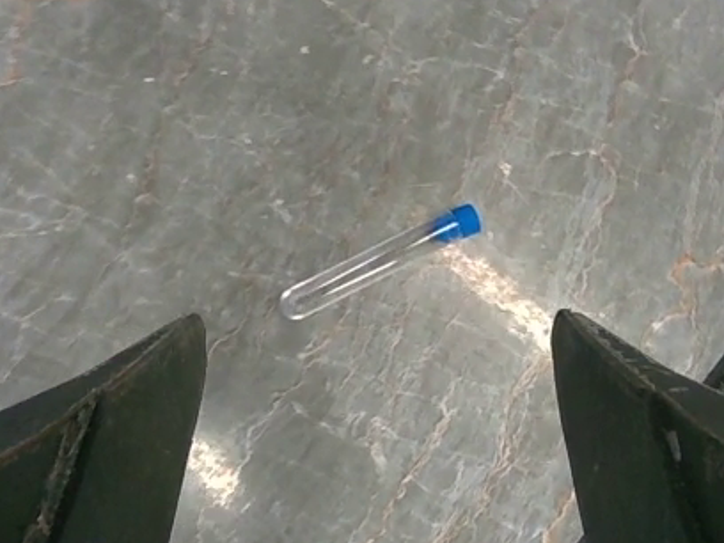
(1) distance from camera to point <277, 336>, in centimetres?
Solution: about 27.3 cm
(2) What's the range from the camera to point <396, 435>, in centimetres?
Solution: about 27.6 cm
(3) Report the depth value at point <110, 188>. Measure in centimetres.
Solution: about 26.9 cm
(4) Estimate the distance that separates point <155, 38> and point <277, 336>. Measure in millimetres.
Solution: about 128 mm
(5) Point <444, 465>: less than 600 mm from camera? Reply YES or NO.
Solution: YES
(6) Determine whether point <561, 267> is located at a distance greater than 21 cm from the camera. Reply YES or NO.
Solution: YES
